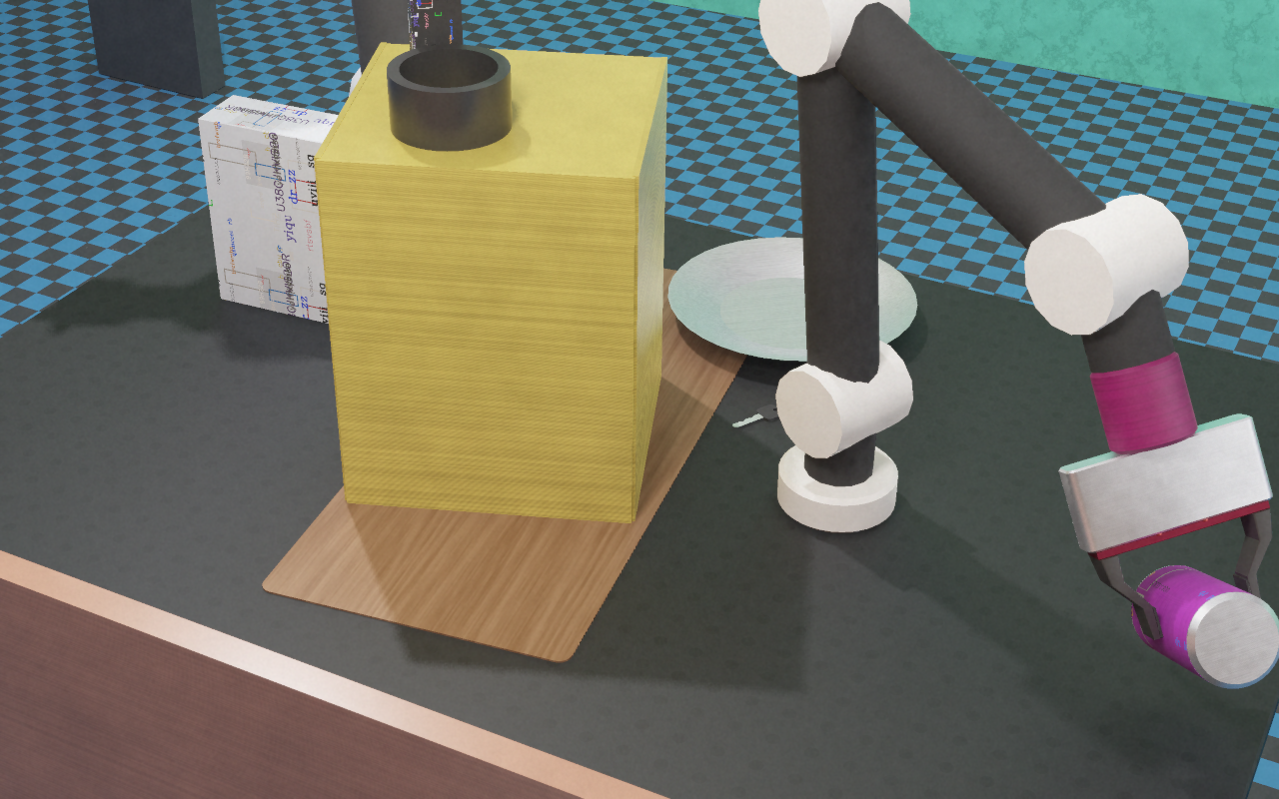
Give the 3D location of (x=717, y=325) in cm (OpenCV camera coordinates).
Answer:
(7.6, -7.2, 183.1)

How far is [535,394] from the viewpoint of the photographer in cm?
151.1

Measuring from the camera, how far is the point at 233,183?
1.798m

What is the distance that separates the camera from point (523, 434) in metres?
1.534

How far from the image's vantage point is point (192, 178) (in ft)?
13.086

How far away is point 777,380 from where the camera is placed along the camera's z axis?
1.765 m

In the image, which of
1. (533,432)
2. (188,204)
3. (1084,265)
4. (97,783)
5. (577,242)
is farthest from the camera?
(188,204)

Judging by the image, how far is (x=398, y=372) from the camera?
1.514 meters

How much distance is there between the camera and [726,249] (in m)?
1.932

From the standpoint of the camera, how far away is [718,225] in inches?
150.95

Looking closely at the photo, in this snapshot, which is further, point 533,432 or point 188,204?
point 188,204

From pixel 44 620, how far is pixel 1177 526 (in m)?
0.750

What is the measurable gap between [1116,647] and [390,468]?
60.0 cm

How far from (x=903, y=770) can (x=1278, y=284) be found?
8.508 feet

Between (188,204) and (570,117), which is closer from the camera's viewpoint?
(570,117)

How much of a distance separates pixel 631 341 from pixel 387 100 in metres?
0.278

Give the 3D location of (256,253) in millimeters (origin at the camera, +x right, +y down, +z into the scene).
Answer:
(-372, -142, 1831)

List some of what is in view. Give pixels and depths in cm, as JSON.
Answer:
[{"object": "can", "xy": [1210, 626], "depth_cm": 126.3}]
